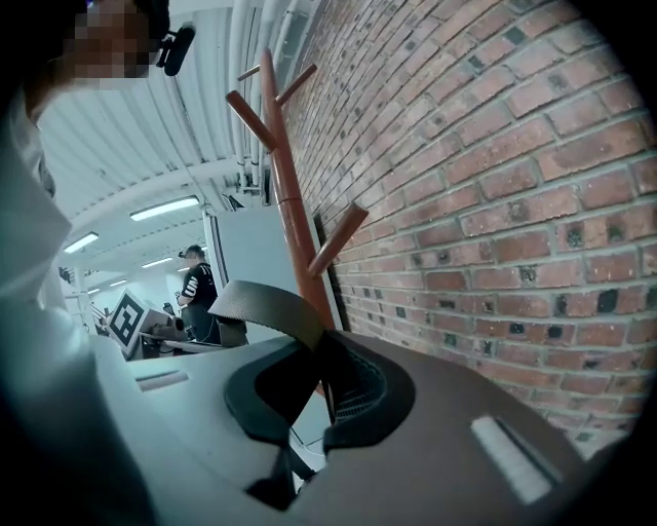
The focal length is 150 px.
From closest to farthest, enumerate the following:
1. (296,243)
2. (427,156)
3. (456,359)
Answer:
(296,243) → (427,156) → (456,359)

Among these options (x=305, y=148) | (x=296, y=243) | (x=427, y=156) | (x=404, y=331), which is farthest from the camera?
(x=305, y=148)

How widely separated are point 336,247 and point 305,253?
4.2 centimetres

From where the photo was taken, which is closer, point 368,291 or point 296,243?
point 296,243

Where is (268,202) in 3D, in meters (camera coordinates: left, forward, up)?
(1.172, 2.784, 1.070)

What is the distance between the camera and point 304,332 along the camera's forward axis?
89 millimetres

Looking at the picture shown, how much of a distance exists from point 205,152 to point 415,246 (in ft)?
8.521

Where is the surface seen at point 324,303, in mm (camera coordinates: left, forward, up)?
(5, 176, -53)

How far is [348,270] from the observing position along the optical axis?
0.753 metres

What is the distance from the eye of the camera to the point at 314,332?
0.312 ft

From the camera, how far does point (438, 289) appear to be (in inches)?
13.70

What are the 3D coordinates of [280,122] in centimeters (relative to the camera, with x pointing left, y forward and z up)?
(7.0, 17.7, 19.7)

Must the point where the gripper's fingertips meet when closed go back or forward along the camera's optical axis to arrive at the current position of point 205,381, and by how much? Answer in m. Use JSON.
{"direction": "back", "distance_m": 0.068}

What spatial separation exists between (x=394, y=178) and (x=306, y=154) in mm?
703

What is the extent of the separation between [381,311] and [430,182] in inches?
19.33

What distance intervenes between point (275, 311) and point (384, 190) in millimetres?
466

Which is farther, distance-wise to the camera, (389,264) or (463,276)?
(389,264)

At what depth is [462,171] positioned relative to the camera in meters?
0.229

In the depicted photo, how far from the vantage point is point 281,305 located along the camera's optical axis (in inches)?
3.45

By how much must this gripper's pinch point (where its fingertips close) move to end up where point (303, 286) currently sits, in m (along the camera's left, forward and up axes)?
(0.022, 0.065, 0.022)

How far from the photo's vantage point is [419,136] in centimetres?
27.9

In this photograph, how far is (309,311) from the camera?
0.320 ft

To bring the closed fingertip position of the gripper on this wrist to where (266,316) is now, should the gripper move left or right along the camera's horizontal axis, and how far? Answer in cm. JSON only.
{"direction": "left", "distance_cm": 2.9}

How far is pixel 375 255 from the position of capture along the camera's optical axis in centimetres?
55.1

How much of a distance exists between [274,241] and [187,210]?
11.297 ft

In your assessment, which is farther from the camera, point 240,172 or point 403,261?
point 240,172

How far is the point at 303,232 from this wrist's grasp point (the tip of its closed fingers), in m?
0.109
